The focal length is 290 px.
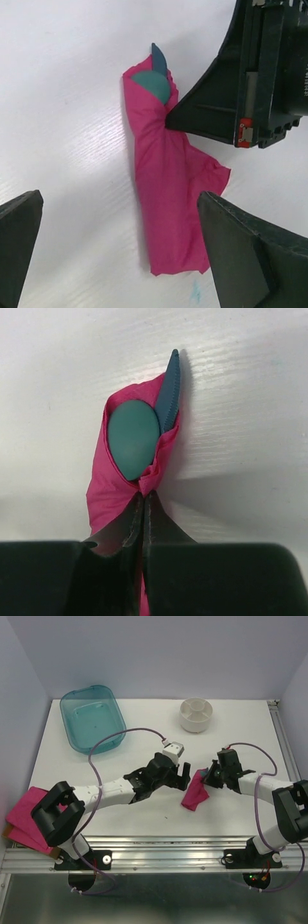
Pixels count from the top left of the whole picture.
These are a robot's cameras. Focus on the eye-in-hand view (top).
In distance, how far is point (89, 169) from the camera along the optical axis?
0.815ft

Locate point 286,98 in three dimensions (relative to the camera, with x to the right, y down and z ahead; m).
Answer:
(0.082, -0.034, 0.187)

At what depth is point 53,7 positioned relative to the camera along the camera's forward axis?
262 mm

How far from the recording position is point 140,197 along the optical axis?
10.06 inches

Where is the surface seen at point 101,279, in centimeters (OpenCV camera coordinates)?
(-4.5, 10.6, 23.5)

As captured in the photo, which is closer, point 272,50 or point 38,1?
point 272,50

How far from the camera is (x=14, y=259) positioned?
111 millimetres

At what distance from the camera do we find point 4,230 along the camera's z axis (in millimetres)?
103

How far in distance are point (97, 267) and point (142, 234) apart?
0.048 meters

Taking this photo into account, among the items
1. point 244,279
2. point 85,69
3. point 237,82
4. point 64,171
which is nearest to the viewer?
point 244,279

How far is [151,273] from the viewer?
25.0 cm

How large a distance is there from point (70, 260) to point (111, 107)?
13.9 centimetres

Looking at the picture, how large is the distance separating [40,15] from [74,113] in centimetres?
9.5

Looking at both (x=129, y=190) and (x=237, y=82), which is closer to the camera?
(x=237, y=82)

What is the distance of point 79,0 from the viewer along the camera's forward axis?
271 millimetres

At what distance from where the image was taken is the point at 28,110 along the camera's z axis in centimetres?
23.9

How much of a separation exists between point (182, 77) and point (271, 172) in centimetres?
13.6
